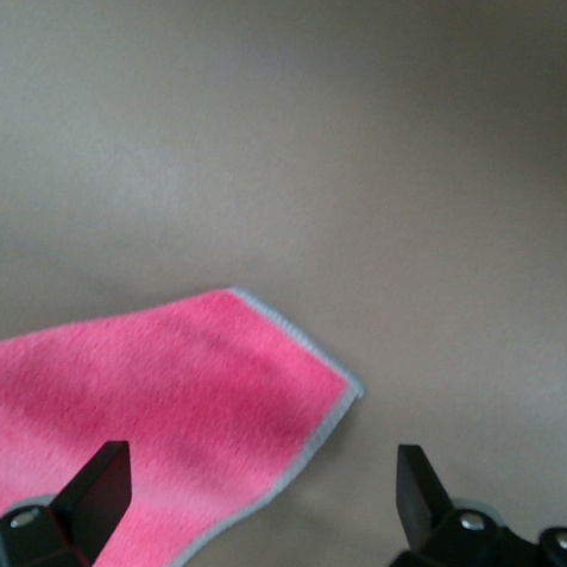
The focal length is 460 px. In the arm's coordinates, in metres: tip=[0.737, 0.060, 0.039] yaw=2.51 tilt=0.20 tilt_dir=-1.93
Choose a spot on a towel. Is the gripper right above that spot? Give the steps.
Towel: pixel (222, 397)
Going straight down, the gripper lands at: (277, 432)
Offset right in the picture ~ -0.023 m
Offset up in the picture ~ 0.016 m
Picture right, in the arm's axes = (cos(yaw), sin(yaw)) = (cos(2.51), sin(2.51)) = (-0.807, 0.590)
Picture up, in the arm's axes = (-sin(yaw), cos(yaw)) = (-0.590, -0.807)
Move = offset right * picture right + offset up * picture up = -0.023 * (-0.807, 0.590) + 0.016 * (-0.590, -0.807) = (0.009, -0.026) m
Target = tip + move = (0.737, 0.060) + (0.009, -0.026) = (0.746, 0.034) m
Length of the move = sqrt(0.009**2 + (-0.026)**2) = 0.028 m
Lined up (within 0.02 m)? 0.028 >= 0.02, so no
